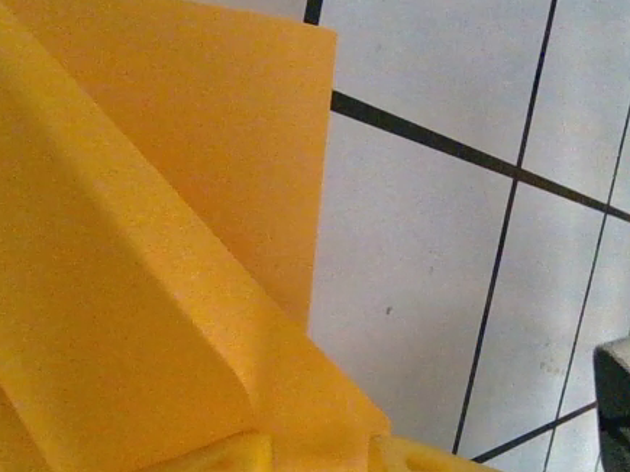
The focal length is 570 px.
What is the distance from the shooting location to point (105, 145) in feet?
0.23

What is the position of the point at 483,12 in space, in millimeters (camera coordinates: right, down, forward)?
(43, -57, 148)

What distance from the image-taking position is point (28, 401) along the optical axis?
0.228 ft

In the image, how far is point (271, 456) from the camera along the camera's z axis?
0.290ft

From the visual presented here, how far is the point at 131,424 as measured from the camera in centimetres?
7.5

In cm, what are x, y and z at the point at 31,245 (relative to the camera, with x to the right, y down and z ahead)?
(-3.3, 0.1, 6.5)

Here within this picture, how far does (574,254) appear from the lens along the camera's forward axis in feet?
0.77

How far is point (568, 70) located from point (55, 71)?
0.18 metres

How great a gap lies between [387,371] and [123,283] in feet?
0.30

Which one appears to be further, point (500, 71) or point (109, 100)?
point (500, 71)

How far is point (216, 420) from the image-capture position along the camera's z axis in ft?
0.27

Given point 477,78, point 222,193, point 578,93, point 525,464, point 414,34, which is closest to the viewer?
point 222,193

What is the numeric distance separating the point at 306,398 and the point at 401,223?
59 mm

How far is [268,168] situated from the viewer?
0.10m

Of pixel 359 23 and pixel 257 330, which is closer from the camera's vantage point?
pixel 257 330

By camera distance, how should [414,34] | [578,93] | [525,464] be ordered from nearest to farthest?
[414,34], [578,93], [525,464]

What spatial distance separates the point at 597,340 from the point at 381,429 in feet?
0.73

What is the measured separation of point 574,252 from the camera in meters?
0.23

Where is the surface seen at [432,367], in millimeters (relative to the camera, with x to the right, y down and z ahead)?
(34, 38, 164)

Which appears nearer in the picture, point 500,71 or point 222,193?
point 222,193

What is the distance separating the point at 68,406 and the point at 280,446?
0.116 ft

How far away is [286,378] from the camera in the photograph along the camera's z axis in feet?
0.30

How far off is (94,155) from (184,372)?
0.03 m
